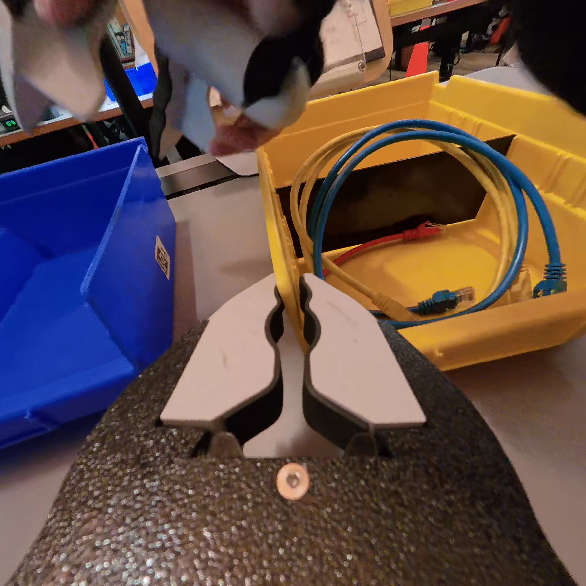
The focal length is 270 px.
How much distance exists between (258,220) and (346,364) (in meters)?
0.298

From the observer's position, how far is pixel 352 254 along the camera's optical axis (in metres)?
0.242

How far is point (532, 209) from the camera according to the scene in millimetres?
206

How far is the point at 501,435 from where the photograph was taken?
0.142 meters

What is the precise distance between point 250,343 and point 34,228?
418mm

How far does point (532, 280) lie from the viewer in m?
0.203

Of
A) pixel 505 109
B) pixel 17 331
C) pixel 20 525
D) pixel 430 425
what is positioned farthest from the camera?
pixel 17 331

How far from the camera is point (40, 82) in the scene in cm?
13.0

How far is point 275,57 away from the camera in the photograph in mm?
117

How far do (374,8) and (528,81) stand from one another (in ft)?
1.258

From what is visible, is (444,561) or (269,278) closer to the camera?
(444,561)

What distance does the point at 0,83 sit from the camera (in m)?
1.981

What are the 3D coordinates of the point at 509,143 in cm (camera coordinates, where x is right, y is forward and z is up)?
(17.3, 21.4, 11.9)

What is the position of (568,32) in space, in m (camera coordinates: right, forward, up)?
(0.082, 0.080, 0.077)

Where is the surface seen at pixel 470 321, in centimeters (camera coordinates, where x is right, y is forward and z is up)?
(8.5, 12.7, -1.4)

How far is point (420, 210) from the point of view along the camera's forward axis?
0.795 ft

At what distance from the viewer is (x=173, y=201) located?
43.4 centimetres

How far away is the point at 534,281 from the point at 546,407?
0.327ft

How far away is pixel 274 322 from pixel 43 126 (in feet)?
5.759

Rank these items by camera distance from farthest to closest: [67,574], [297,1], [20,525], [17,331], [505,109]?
[17,331], [505,109], [20,525], [297,1], [67,574]

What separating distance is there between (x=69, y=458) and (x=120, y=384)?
0.074 meters

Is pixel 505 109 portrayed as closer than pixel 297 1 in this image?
No

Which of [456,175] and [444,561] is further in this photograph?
[456,175]
